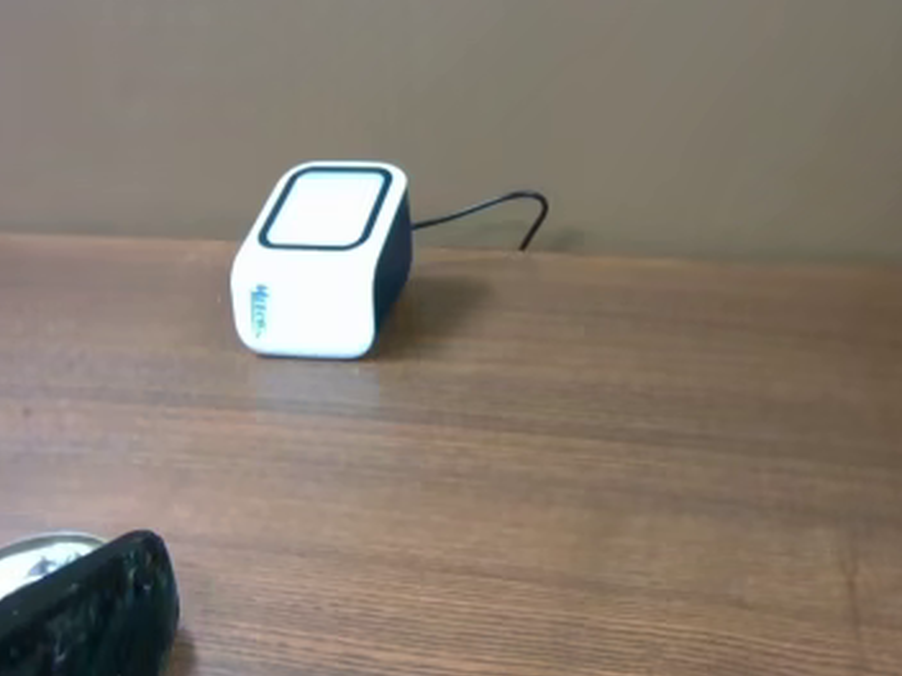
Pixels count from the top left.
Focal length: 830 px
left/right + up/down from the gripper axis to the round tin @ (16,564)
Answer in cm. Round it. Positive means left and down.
21, 16

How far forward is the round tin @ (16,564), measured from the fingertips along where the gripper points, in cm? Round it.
16

